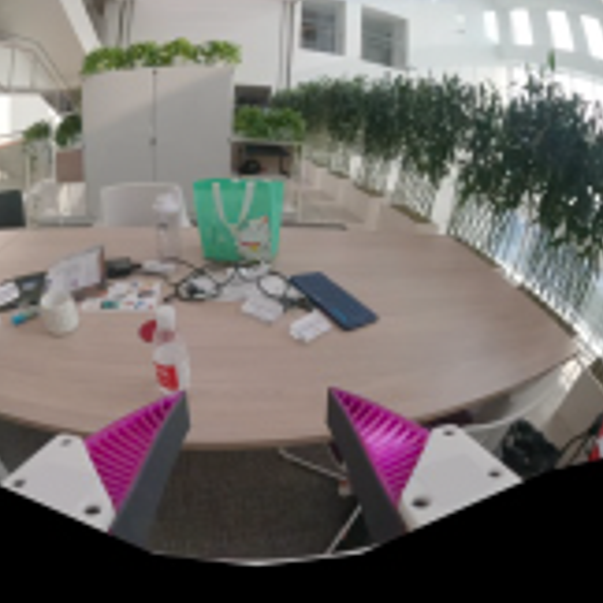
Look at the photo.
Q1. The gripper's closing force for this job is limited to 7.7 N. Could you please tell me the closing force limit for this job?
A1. The closing force limit is 7.7 N.

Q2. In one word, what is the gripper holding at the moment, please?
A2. Nothing

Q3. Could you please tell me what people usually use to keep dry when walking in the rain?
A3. An umbrella or a raincoat

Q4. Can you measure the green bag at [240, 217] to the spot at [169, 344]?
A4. ~0.54 m

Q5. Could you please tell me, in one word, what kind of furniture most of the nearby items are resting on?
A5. Table

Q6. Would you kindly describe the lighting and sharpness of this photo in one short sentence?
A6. The scene is brightly lit, but the image is rather blurry and low in detail.

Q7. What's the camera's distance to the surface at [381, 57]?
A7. ~5.11 m

